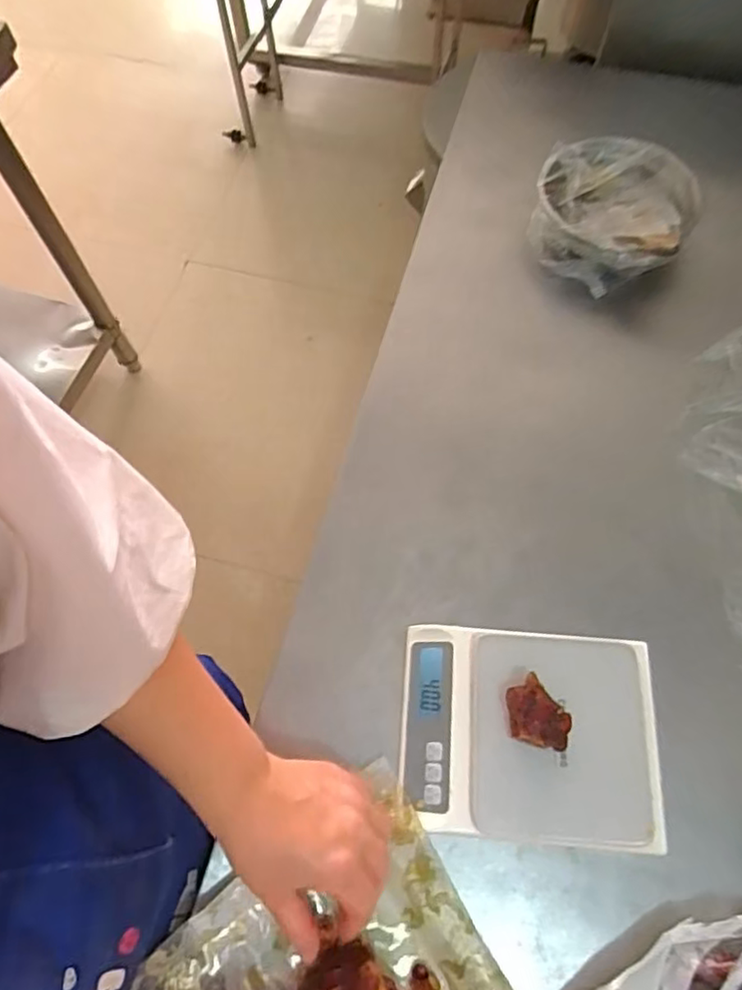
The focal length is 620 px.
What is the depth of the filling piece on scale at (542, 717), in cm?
43.6
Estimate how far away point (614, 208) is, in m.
0.626
